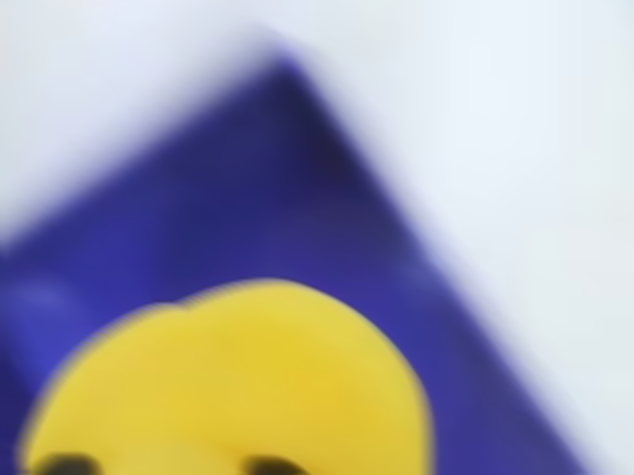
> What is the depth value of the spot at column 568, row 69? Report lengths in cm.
about 24.2 cm
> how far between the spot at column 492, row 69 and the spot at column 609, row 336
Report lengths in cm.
about 7.6 cm
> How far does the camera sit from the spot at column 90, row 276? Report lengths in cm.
about 23.2 cm
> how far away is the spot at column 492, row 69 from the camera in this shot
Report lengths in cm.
about 24.3 cm
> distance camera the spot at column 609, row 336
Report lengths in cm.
about 22.6 cm
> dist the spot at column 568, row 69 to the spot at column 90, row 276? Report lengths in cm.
about 14.3 cm
